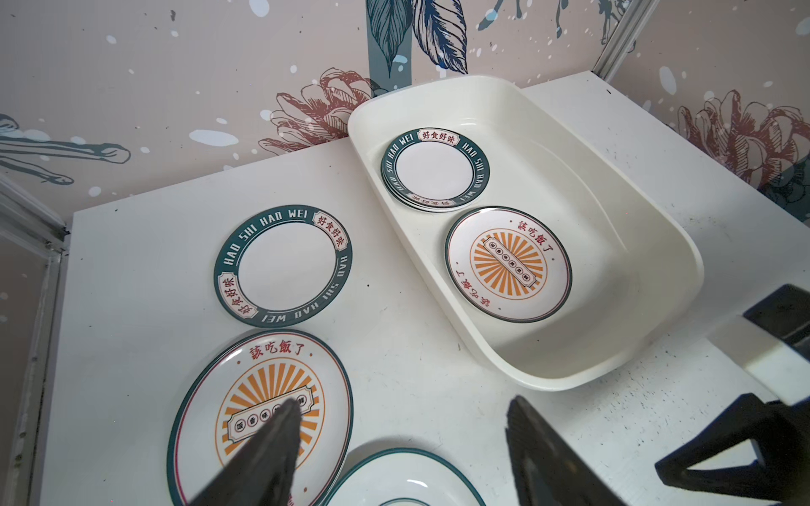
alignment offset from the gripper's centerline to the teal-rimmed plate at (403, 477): 0 centimeters to the right, then 23 centimeters down
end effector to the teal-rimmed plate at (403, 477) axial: 10 centimeters
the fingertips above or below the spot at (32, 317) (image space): below
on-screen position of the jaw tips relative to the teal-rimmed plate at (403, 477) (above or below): above
